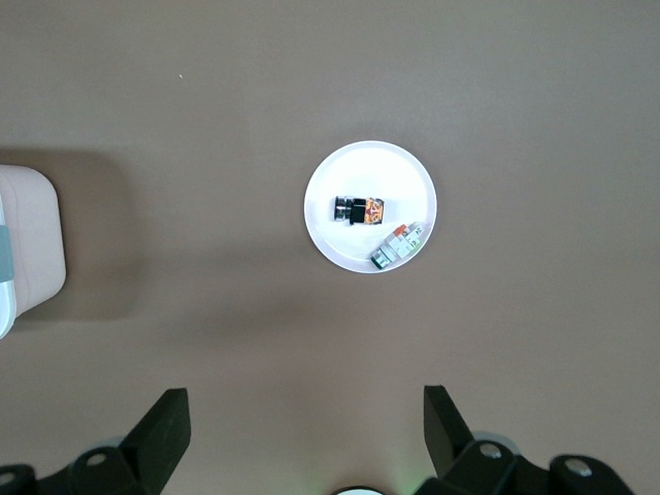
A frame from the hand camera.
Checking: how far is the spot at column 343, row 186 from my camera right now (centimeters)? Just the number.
56.6

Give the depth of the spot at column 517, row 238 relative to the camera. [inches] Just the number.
22.7

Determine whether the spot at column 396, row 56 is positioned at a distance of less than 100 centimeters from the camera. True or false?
true

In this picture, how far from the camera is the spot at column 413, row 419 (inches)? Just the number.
25.0

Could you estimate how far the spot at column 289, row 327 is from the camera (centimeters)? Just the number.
61.1

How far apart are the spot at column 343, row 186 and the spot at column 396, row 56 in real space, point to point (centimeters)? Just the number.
18.8

